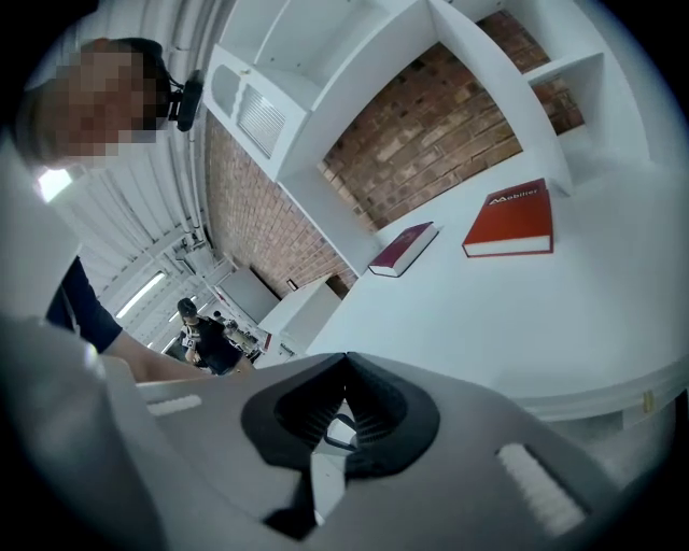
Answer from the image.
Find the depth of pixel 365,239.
0.729 m
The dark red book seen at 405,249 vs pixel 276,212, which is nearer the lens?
The dark red book seen at 405,249
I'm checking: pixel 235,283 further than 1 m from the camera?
Yep
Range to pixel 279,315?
1.307 m
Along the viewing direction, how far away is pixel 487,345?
0.165 m
